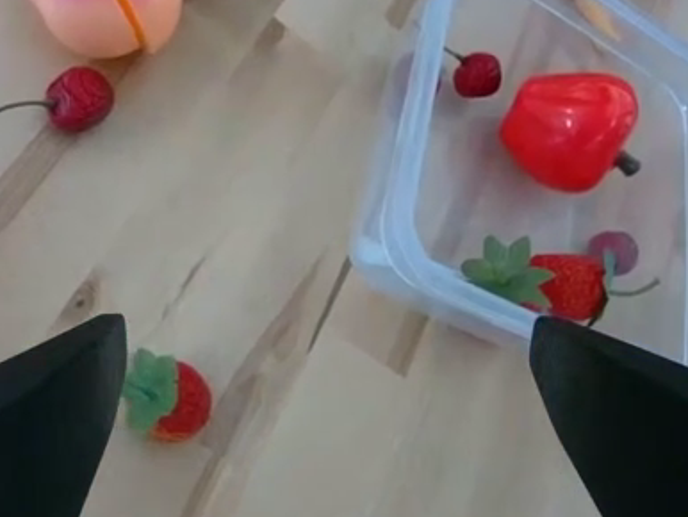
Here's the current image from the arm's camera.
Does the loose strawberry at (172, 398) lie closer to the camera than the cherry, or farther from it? Closer
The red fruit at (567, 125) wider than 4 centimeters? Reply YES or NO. YES
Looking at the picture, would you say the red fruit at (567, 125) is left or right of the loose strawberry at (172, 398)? Right
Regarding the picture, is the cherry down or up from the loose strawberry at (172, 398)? Up
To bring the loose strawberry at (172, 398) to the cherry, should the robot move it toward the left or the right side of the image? Right
